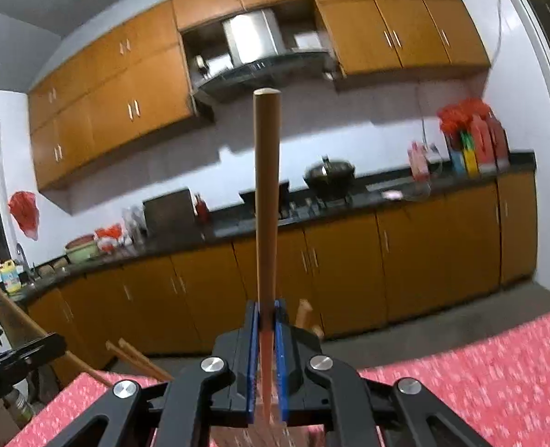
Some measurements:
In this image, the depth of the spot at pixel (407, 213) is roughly 1.33 meters.
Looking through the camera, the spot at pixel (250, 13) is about 1.46 meters away.
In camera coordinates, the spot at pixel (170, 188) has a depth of 2.04 meters.
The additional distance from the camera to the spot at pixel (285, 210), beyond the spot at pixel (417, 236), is 0.23 meters.
